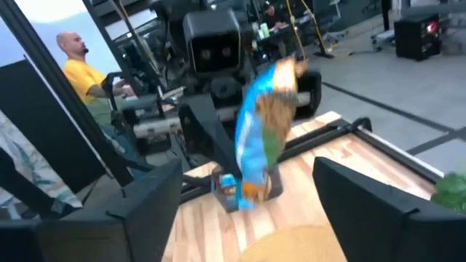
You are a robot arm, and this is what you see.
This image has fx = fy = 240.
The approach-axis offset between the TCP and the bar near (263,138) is 0.03 m.
